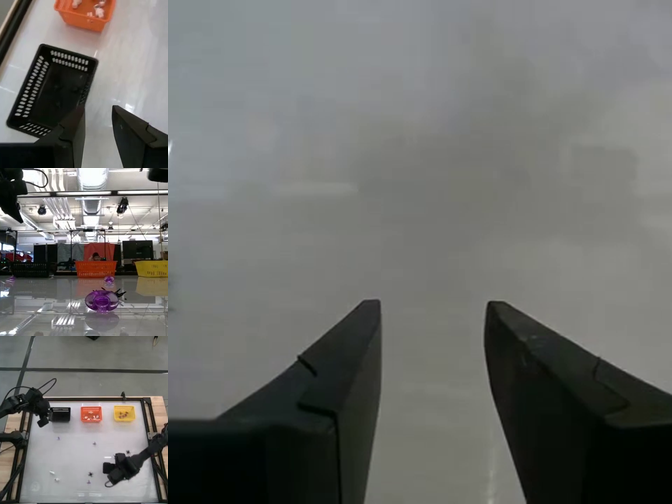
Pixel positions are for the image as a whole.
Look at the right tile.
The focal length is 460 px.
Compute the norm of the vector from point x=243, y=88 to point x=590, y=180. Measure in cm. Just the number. 13.0
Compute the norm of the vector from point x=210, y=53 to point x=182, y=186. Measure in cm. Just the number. 5.3
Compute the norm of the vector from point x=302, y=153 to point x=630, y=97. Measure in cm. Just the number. 11.5
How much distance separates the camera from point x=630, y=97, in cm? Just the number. 15.2
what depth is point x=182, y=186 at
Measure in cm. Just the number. 18.2
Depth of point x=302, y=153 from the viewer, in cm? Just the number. 17.1
